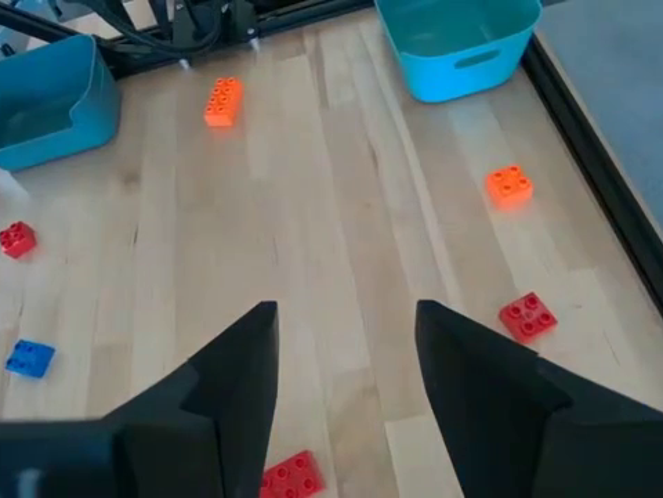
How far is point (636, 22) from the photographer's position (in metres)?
1.637

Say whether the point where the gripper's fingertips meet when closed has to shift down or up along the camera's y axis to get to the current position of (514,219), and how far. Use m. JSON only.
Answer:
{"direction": "up", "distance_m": 0.047}

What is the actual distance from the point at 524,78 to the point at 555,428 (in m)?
0.550

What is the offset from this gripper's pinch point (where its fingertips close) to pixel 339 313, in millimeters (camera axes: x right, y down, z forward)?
(2, 44, 326)

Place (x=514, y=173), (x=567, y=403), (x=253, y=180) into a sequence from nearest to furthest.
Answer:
(x=567, y=403) < (x=514, y=173) < (x=253, y=180)

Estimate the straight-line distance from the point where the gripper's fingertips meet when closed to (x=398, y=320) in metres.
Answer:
0.322

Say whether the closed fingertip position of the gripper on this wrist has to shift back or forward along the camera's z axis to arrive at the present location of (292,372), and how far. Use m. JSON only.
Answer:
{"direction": "forward", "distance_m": 0.307}

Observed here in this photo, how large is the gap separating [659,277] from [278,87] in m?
0.465

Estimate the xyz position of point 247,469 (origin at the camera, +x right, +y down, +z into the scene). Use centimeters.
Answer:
(-1.4, 3.6, 7.3)

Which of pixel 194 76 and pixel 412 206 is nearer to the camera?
pixel 412 206

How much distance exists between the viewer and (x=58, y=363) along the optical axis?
46.2 cm

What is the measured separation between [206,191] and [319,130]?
0.155m

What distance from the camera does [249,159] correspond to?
54.3 cm

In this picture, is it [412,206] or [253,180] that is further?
[253,180]

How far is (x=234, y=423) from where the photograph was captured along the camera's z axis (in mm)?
63

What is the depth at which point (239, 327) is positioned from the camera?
88 mm

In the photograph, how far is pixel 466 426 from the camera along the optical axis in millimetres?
86

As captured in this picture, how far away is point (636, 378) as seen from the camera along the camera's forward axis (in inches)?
14.47

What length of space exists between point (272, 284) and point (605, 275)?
12.14 inches

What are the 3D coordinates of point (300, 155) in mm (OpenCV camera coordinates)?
(-37, -111, 533)

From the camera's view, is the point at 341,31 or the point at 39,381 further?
the point at 341,31

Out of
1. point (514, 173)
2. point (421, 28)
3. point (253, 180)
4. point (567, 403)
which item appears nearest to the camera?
point (567, 403)

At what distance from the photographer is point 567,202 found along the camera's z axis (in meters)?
0.448

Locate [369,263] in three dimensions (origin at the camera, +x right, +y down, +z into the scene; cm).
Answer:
(3.7, 1.4, 45.4)

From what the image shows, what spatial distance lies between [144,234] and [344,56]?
345 millimetres

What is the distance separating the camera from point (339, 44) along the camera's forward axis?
60.8cm

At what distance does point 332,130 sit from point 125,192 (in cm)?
27.1
